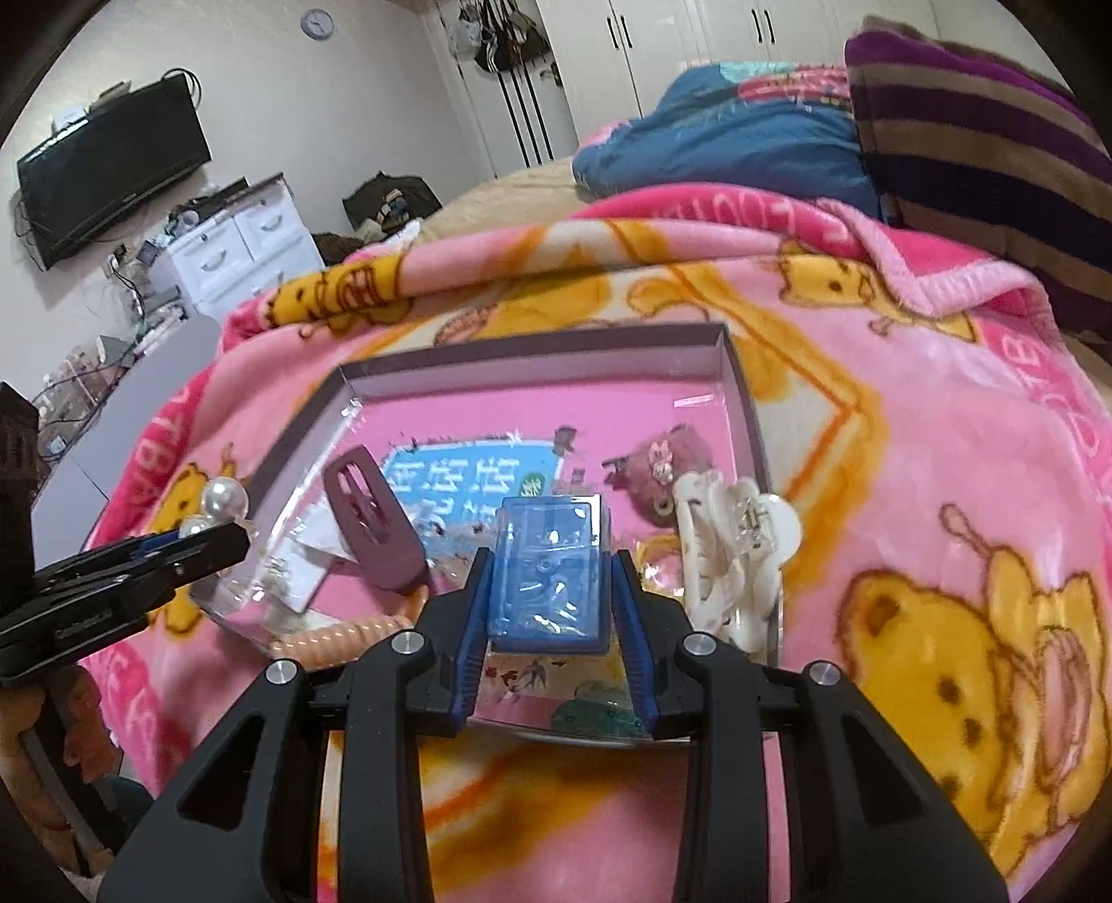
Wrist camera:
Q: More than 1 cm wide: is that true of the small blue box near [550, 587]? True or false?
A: True
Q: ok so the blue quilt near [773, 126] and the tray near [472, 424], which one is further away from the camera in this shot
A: blue quilt
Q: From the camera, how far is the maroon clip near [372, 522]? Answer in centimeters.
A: 20
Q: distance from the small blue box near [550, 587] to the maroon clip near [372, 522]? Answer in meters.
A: 0.13
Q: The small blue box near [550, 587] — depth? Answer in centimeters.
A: 10
